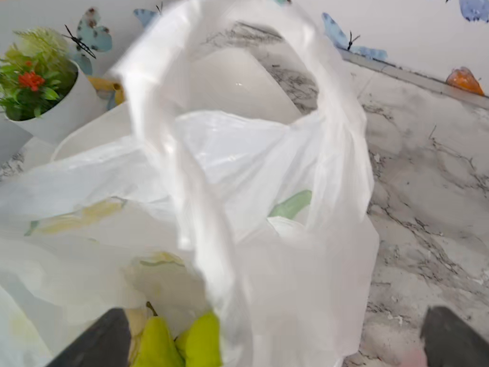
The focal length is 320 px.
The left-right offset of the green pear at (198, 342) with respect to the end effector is 7 cm to the left.
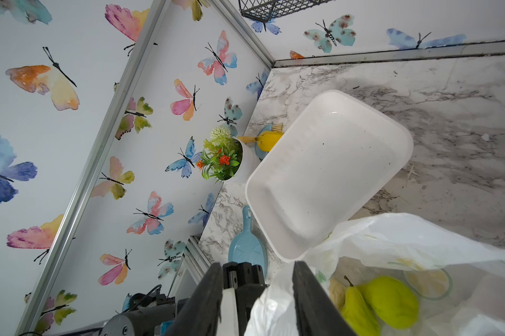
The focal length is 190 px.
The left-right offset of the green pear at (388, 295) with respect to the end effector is 21 cm to the right.
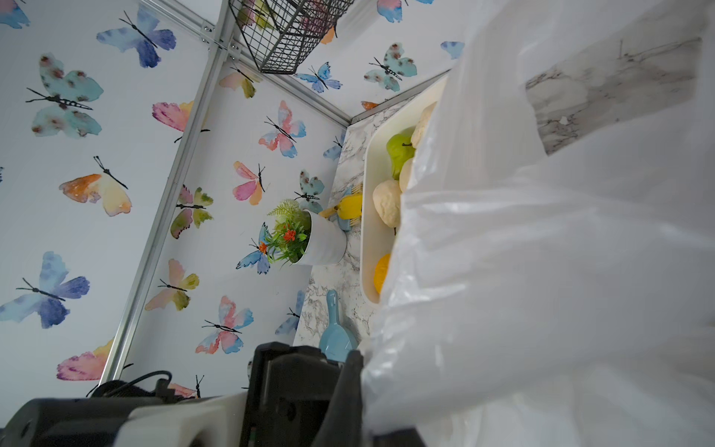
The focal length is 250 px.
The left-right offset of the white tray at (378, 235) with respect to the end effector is 3 cm to the right.
